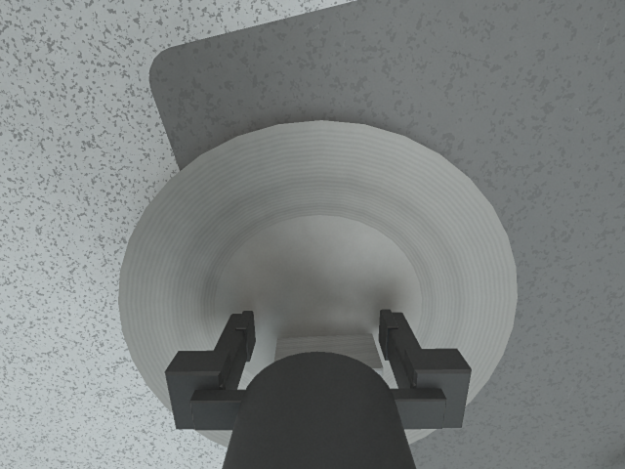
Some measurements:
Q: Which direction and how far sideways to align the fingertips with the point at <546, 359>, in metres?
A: right by 0.147 metres
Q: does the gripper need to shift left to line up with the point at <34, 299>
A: yes
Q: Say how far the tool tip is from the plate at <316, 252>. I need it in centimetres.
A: 4.2 centimetres
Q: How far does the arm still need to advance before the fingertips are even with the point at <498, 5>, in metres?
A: 0.009 metres
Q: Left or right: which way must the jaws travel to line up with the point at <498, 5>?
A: right
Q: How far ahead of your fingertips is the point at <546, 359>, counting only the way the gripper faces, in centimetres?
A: 1.6 centimetres
